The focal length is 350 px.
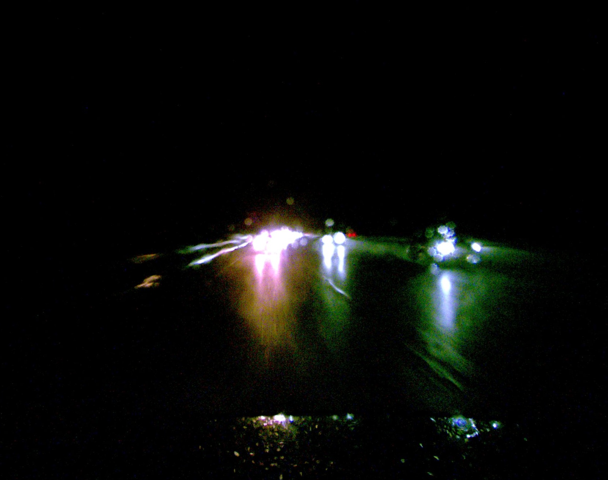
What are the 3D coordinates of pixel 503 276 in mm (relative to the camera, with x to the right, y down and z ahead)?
(6717, 1221, 12625)

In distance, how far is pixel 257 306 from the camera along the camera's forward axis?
818cm

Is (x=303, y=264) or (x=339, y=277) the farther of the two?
(x=303, y=264)

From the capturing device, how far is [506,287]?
10199mm

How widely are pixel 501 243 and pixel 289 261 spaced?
13512 mm

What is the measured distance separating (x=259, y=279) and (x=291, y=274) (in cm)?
196

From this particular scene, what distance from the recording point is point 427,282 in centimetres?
1142

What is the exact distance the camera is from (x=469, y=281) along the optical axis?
1144cm

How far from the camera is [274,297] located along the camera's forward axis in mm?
9121

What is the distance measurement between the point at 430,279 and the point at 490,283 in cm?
181

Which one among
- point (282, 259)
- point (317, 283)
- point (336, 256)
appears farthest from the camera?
point (336, 256)

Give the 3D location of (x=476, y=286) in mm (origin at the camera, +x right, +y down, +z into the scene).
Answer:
(4917, 1307, 10612)

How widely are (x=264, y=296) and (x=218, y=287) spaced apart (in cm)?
231

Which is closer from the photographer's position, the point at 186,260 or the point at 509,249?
the point at 186,260

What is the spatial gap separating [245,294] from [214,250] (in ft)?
79.6

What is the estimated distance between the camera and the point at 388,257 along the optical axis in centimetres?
2167

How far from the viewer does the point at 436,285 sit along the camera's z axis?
10.8 m

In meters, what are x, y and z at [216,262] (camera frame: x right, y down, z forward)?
(-5.09, 1.34, 20.01)

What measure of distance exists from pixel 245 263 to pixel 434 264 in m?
9.57

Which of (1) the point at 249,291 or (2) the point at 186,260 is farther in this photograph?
(2) the point at 186,260

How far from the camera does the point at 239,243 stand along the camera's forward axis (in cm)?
5196

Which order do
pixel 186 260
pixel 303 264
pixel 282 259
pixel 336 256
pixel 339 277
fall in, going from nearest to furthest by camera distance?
1. pixel 339 277
2. pixel 303 264
3. pixel 186 260
4. pixel 282 259
5. pixel 336 256

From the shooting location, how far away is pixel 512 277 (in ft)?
40.1
